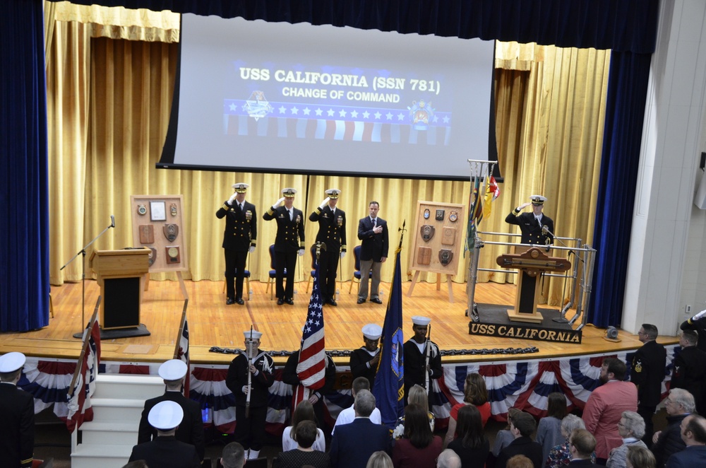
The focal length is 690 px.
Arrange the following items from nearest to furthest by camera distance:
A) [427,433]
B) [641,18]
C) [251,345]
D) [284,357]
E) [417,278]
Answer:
1. [427,433]
2. [251,345]
3. [284,357]
4. [641,18]
5. [417,278]

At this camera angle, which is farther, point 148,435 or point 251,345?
point 251,345

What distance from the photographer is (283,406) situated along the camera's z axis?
7035 millimetres

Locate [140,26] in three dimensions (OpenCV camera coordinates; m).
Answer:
(-3.03, -2.95, 9.83)

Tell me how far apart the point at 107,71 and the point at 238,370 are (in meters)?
6.12

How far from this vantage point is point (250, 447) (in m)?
6.49

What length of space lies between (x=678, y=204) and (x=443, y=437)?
4248 millimetres

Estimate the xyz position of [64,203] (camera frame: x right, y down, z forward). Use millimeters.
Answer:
(-4253, -443, 10180)

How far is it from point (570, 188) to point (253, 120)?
477 centimetres

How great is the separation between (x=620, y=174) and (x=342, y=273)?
471 centimetres

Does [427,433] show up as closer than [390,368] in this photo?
Yes

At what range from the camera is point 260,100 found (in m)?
9.13

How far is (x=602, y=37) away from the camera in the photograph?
8.89 meters

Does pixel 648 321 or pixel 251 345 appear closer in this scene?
pixel 251 345

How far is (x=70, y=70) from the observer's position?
32.6 ft

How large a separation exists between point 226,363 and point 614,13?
6.47m

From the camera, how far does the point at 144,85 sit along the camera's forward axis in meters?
10.5

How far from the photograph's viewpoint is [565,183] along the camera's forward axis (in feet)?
33.8

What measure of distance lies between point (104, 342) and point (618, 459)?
17.2 ft

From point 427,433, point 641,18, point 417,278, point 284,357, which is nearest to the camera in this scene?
point 427,433

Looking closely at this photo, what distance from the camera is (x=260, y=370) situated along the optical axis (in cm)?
619

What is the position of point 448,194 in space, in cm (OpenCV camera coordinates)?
(167, -68, 1202)

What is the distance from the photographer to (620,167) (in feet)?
30.0
